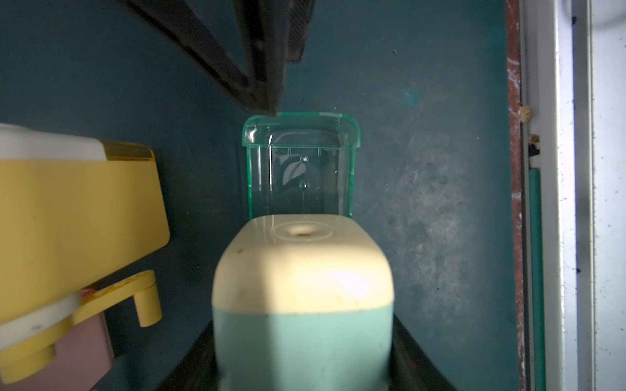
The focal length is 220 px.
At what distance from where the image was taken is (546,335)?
13.9 centimetres

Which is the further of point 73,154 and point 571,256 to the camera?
point 571,256

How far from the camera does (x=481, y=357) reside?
0.140m

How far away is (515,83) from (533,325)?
0.441ft

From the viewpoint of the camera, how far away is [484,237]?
13.2 centimetres

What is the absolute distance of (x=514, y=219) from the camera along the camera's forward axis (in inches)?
5.15

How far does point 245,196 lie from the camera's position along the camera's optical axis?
135mm

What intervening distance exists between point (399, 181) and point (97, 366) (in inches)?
8.36

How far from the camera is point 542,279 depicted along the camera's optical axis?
135mm

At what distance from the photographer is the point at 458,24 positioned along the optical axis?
122 mm

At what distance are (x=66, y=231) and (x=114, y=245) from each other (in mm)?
21

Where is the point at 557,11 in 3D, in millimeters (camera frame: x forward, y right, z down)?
(118, 130, -92)

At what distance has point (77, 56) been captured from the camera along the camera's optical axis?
13.2cm

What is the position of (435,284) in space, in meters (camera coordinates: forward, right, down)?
(0.136, 0.073, 0.050)

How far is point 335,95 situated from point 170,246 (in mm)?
134

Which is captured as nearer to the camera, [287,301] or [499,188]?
[287,301]

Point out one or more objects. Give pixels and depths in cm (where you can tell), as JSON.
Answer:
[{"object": "pencil sharpener", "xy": [304, 289], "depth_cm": 6.4}, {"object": "clear green tray", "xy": [301, 162]}]

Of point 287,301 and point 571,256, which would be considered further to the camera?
point 571,256
